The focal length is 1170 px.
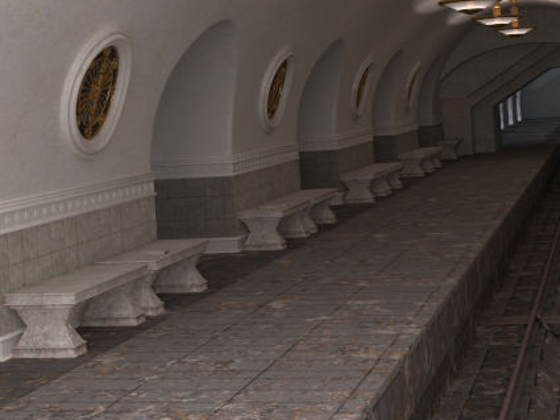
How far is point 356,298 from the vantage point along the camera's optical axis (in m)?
11.0

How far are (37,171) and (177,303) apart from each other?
223 centimetres

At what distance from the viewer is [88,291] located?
30.8 feet

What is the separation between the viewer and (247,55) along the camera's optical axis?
14.7 meters

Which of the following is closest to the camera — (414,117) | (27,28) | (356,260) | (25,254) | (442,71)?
(27,28)

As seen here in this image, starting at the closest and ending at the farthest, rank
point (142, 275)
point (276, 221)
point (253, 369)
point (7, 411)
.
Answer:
point (7, 411) < point (253, 369) < point (142, 275) < point (276, 221)

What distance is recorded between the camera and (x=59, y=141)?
10211mm

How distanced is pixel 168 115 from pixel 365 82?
8208 millimetres

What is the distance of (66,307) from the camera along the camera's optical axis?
919 cm

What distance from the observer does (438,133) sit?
109ft

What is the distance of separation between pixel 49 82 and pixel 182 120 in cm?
530

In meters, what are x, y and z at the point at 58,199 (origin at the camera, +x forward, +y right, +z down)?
(10.20, -1.92, -0.10)

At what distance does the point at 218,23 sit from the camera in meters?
13.5

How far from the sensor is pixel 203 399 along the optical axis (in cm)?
765

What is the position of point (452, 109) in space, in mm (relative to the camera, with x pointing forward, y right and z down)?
(34188, 5081, -2941)

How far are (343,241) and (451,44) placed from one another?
1670 centimetres

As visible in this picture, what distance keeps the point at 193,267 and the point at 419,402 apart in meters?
3.11

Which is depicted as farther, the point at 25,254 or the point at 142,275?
the point at 142,275

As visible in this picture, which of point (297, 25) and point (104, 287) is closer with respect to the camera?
point (104, 287)

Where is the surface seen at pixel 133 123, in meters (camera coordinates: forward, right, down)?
(11.75, -1.47, -0.88)

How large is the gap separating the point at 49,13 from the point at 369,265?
5.25 metres

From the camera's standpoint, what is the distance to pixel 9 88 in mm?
9156

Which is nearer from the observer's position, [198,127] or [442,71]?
[198,127]
